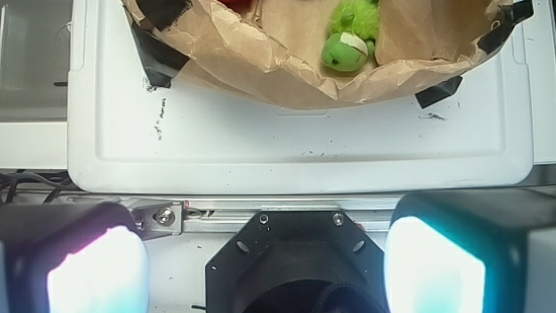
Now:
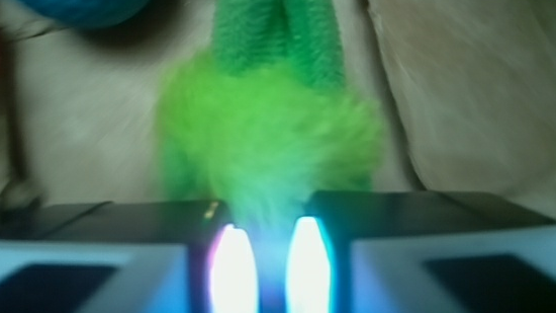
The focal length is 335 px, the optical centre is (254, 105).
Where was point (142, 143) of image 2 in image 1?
[295, 22]
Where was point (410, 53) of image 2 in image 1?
[384, 23]
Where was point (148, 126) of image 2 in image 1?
[298, 18]
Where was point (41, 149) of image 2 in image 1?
[264, 13]
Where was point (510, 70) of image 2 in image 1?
[416, 40]
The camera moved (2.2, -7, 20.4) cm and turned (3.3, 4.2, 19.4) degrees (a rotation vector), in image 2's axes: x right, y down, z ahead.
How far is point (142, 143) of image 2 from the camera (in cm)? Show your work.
Match in image 1: (295, 22)
Lens distortion: small
Without the rotation = (295, 22) rotated by (-3.3, -4.2, -19.4) degrees = (244, 37)
Parallax in y = 37 - 143 = -106 px
Pixels from centre = 37 - 105 = -68 px
Depth = (focal length * move down - pixels from centre * move ahead) / parallax = (335 * (-7) - (-68) * 20.4) / (-106) = (-2345 - (-1387.2)) / (-106) = -957.8 / (-106) = 9.0 cm
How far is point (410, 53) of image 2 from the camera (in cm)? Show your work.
Match in image 1: (384, 23)
Lens distortion: small
Without the rotation = (384, 23) rotated by (-3.3, -4.2, -19.4) degrees = (325, 12)
Parallax in x = 325 - 410 = -85 px
Pixels from centre = 325 - 254 = 71 px
Depth = (focal length * move right - pixels from centre * move ahead) / parallax = (335 * 2.2 - 71 * 20.4) / (-85) = (737 - 1448.4) / (-85) = -711.4 / (-85) = 8.4 cm
